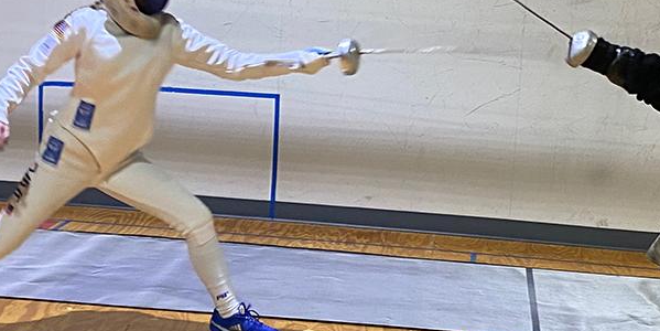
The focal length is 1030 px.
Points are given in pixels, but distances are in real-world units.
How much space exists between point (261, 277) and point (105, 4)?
118cm

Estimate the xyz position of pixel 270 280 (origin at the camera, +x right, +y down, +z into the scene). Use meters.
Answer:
(-0.20, 0.38, 3.44)

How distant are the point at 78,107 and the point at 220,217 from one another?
1796 mm

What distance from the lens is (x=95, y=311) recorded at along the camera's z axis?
3039mm

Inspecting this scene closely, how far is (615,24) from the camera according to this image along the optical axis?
4135mm

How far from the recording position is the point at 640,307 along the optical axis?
3.35 m

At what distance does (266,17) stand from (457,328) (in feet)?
6.00

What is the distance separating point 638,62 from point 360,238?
2031 mm

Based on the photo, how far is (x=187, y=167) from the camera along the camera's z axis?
4.49m

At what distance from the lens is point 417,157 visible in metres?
4.35

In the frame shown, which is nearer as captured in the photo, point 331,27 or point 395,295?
point 395,295

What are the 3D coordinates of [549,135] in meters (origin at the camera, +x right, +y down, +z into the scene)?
(0.91, -0.13, 4.25)

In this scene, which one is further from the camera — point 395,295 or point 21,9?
point 21,9

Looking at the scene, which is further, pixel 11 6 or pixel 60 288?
pixel 11 6

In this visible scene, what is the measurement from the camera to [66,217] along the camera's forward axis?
13.8 feet

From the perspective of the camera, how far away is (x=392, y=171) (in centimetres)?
437

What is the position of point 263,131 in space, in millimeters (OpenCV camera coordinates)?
(-284, -145, 4423)

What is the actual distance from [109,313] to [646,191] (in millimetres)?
2307

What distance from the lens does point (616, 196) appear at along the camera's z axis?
4247 millimetres

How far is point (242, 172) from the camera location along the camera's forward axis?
4.47 m

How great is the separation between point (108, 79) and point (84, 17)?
7.8 inches
